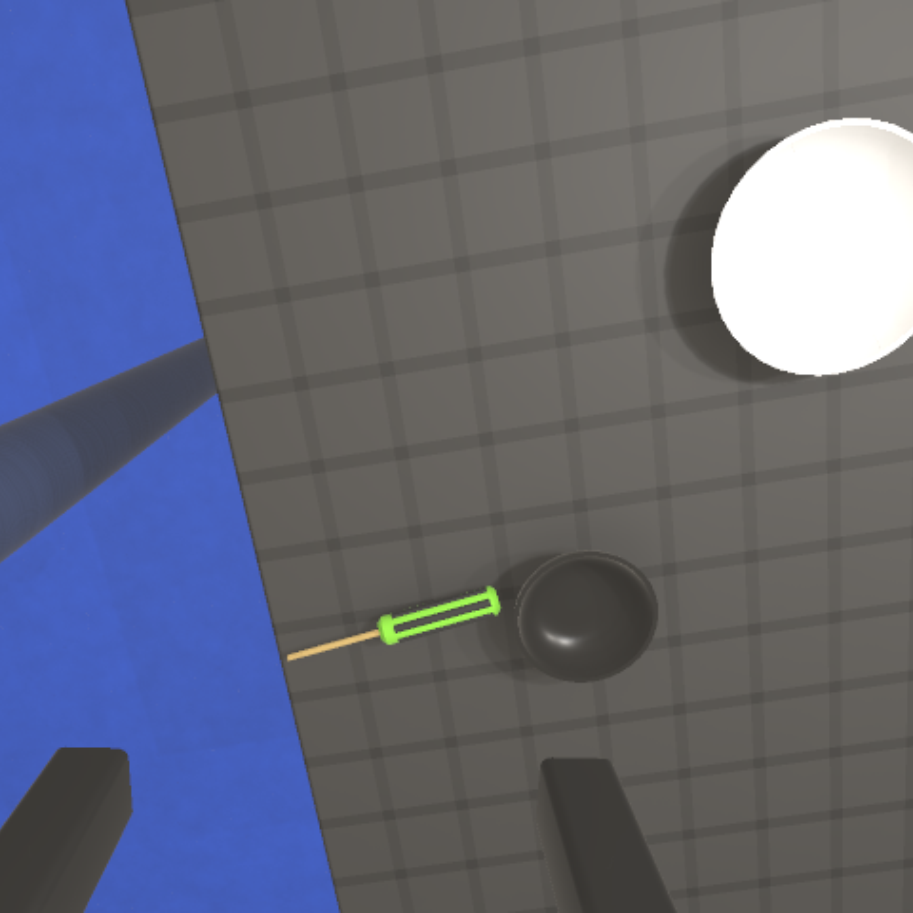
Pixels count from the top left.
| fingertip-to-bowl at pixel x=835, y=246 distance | 0.405 meters |
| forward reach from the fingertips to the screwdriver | 0.288 meters |
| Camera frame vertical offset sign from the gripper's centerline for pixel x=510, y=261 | up |
